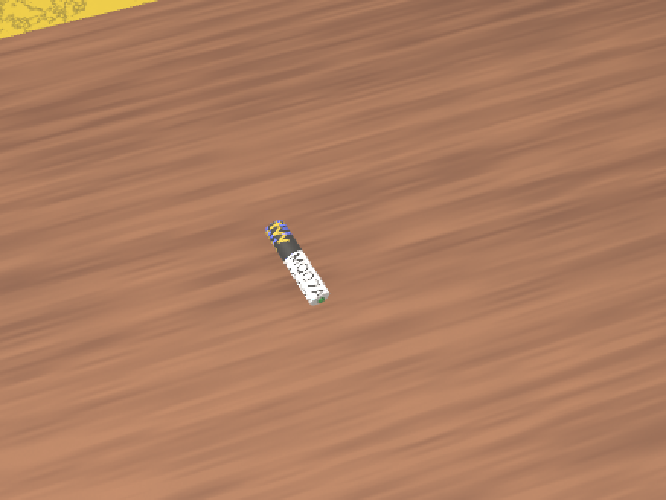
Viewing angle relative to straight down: 25 deg
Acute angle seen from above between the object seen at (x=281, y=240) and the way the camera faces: 33 deg
